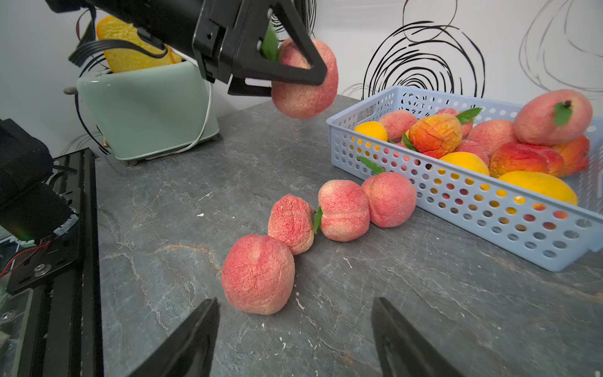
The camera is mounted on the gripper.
How far does the camera sit from the basket? (Unit: centimeters) Roughly is fine.
Answer: About 23 centimeters.
Does the green leaf at (371, 165) or the peach at (258, 270) sit farther from the camera?
Answer: Probably the green leaf.
20 centimeters of clearance, enough for the peach at (258, 270)?
Answer: yes
